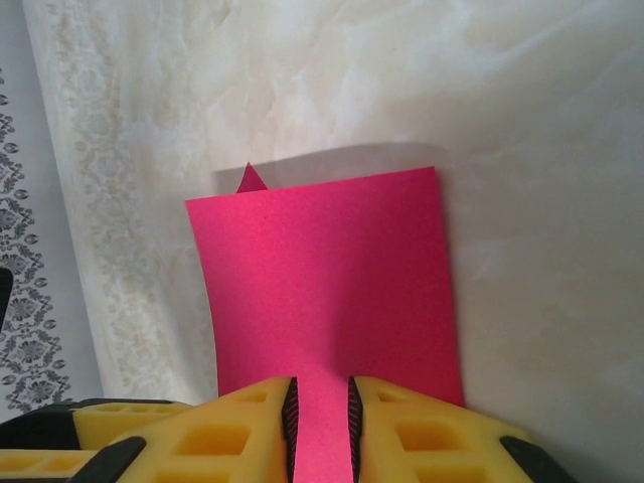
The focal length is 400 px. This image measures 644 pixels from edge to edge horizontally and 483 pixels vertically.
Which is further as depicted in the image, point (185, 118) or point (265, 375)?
point (185, 118)

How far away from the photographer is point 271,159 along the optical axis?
11.3cm

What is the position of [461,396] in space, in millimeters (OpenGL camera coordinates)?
(27, -29, -76)

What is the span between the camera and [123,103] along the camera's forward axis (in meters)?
0.217

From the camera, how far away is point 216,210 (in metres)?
0.123

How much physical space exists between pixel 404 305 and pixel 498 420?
0.026m

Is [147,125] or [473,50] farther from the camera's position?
[147,125]

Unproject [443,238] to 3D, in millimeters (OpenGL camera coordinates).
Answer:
(22, 1, -72)

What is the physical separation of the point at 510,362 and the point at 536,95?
43 mm

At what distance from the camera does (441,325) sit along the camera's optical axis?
75 millimetres

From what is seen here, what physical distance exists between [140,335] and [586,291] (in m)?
0.298

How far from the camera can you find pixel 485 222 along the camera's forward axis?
6.6 centimetres

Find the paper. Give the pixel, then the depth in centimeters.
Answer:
(322, 283), 9.6 centimeters

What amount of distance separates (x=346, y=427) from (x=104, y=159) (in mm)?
266

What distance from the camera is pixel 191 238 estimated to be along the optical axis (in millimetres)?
173

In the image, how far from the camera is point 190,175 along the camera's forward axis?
0.161 m

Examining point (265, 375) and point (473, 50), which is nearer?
point (473, 50)

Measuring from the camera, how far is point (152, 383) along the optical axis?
0.291 metres
